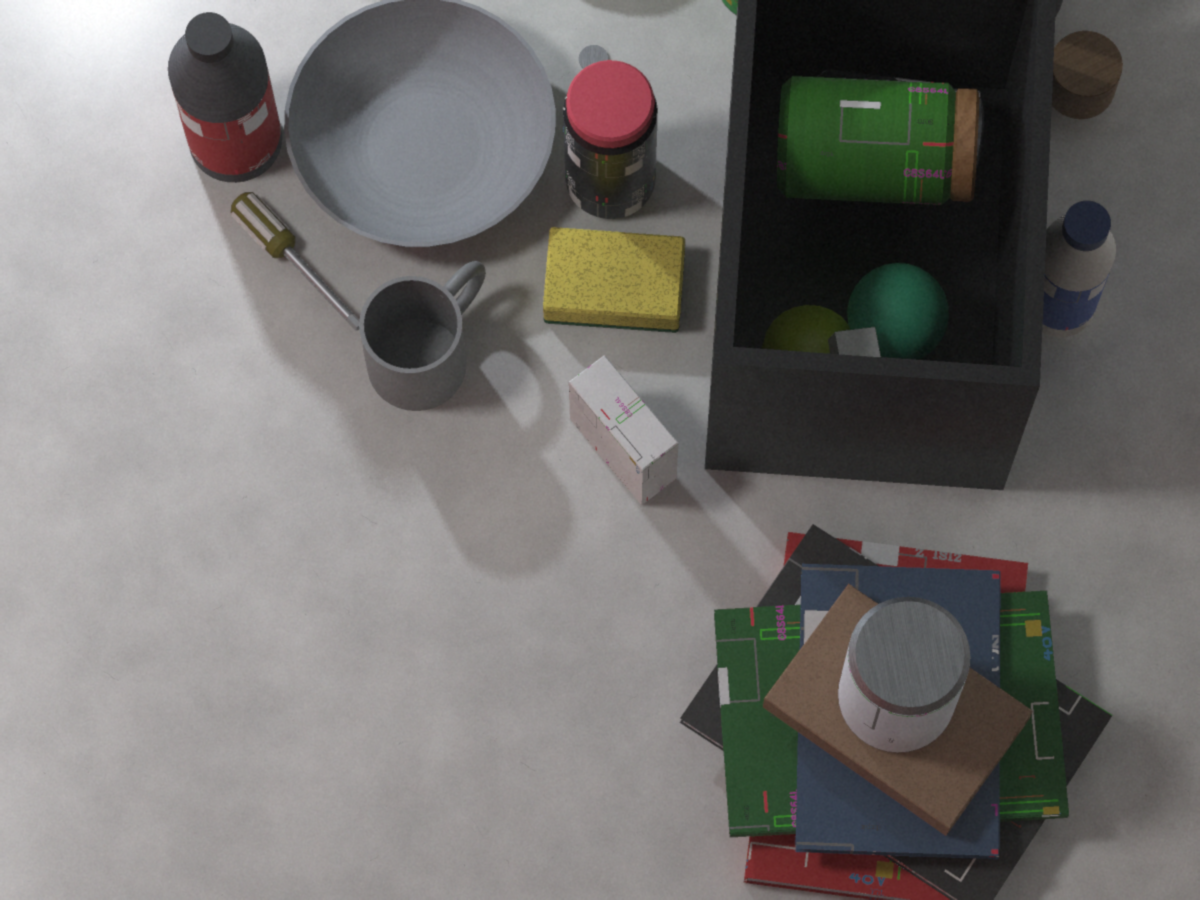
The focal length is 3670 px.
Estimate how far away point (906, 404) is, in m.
2.29
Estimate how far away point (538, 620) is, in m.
2.43
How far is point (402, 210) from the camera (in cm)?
250.7
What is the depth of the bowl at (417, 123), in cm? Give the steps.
Physical span: about 18.3 cm
Opposite edges: (284, 123), (554, 123)
Apparent span = 554 - 284 = 270 px
Depth = focal length * physical span / apparent span = 3670 * 18.3 / 270 = 248.7 cm
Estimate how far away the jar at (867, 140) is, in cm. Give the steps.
Physical span: about 12.5 cm
Opposite edges: (778, 136), (976, 145)
Apparent span = sqrt((976 - 778)^2 + (145 - 136)^2) = 198 px
Depth = focal length * physical span / apparent span = 3670 * 12.5 / 198 = 231.7 cm
